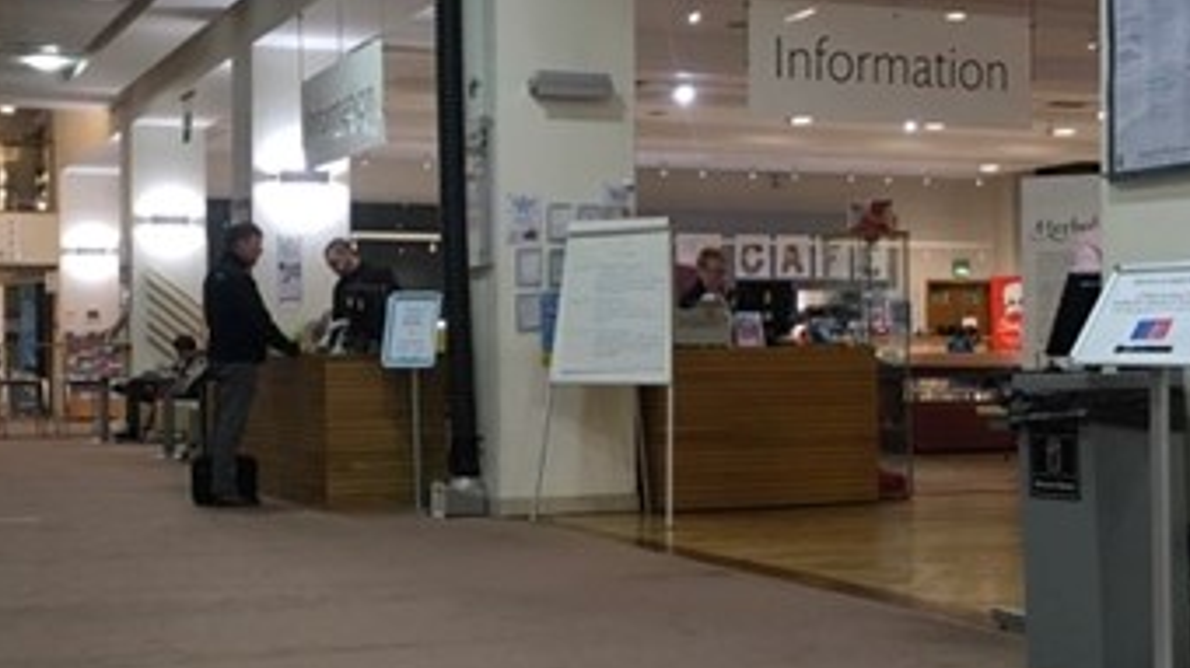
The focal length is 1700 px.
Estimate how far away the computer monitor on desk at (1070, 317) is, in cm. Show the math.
Edge pixels: (1087, 271), (1056, 363)
True span: about 32.9 cm
Span in pixels = sqrt((1087 - 1056)^2 + (363 - 271)^2) = 97 px
Depth = focal length * true span / span in pixels = 1700 * 32.9 / 97 = 576.6 cm
